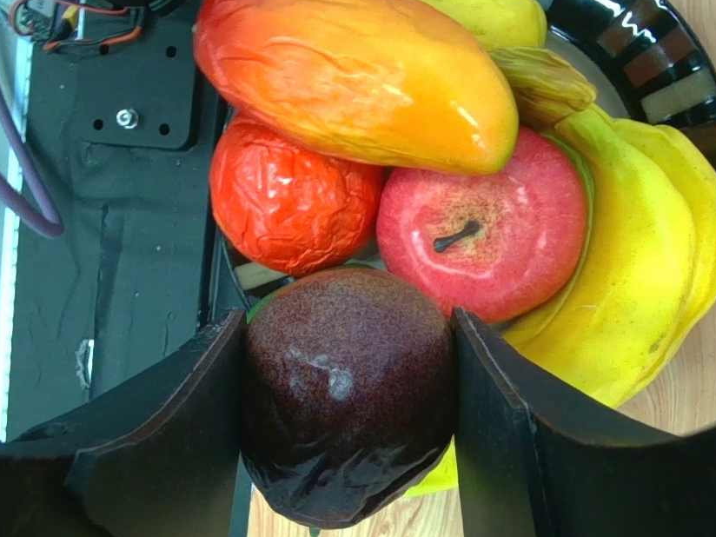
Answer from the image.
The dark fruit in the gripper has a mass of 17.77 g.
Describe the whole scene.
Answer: A black gripper holds a dark purple-brown round fruit in front of a group of colourful fruit. Behind it are a red apple-like fruit, a wrinkled red-orange one, a mango-like one and yellow bananas. A black surface with wires is on the left, and light wood shows on the right.
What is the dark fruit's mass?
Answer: 17.77 g
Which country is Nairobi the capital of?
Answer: Nairobi is the capital of Kenya.
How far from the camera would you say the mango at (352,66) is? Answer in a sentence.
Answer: The distance from the camera to the mango at (352,66) comes out to 6.5 inches.
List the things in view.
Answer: A black gripper, a dark round fruit, a red apple, a wrinkled red-orange fruit, a mango-like fruit, bananas, a striped dish, wires and a screw.
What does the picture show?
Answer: It shows a gripper holding a dark round fruit above several brightly coloured fruits.
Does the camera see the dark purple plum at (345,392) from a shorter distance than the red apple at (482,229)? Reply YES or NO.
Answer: YES.
